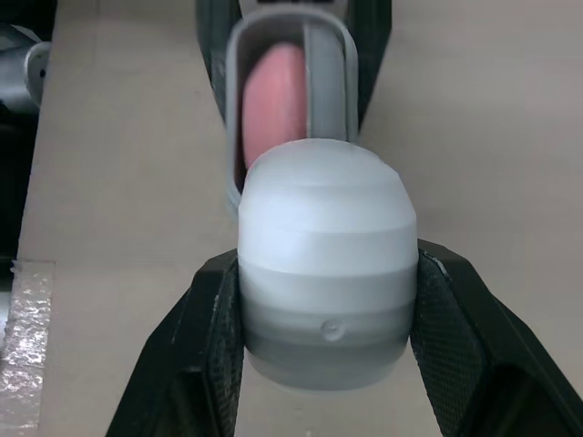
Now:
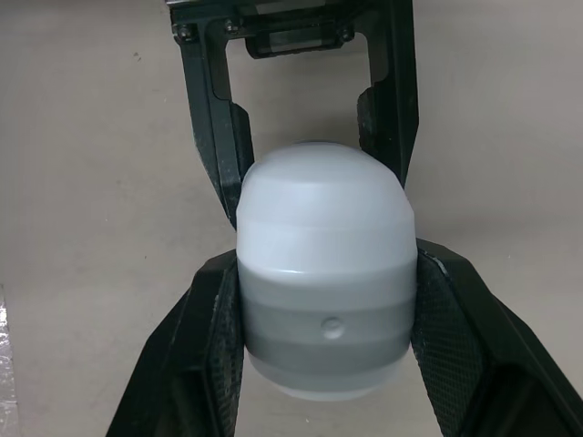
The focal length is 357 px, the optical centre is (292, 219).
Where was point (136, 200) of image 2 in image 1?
[172, 206]
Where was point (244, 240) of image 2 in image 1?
on the gripper
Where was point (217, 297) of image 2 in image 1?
on the gripper
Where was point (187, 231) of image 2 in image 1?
[212, 236]
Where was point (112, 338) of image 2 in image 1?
[133, 325]
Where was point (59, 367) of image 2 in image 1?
[80, 349]
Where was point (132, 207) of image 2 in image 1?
[168, 211]
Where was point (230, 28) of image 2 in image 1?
moved
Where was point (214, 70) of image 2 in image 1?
moved
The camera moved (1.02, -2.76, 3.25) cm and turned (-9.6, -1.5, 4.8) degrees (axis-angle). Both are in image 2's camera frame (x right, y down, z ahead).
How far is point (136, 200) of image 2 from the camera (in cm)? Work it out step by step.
Match in image 1: (172, 206)
Lens distortion: small
Corrected for the turn = (172, 206) rotated by (9.6, 1.5, -4.8) degrees = (177, 156)
Shift in y = 156 - 200 = -44 px
Pixels from centre = 156 - 219 = -63 px
Depth = (focal length * move down - pixels from centre * move ahead) / shift = (357 * (-2.76) - (-63) * 3.25) / (-44) = (-985.32 - (-204.75)) / (-44) = -780.57 / (-44) = 17.7 cm
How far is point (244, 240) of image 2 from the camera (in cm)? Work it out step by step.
Match in image 1: it moves with the camera, so can't triangulate
Depth ≈ 8.2 cm
